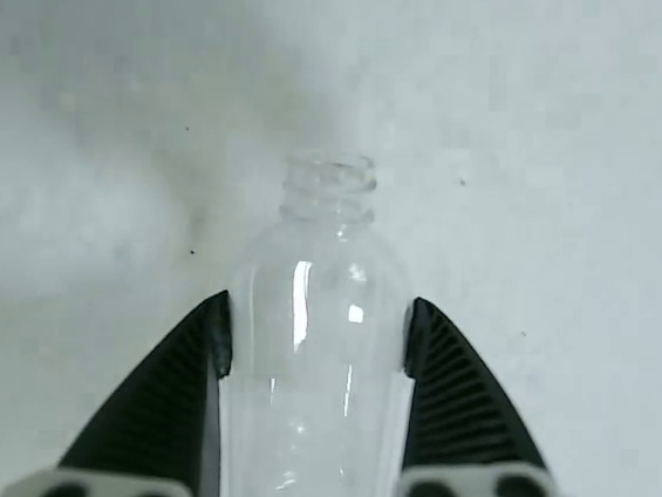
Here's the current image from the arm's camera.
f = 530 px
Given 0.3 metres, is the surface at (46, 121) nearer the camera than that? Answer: yes
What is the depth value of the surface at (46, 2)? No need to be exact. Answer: 0.13 metres
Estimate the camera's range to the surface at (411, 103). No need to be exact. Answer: 0.15 metres
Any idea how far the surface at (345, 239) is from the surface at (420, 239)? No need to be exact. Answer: 0.03 metres
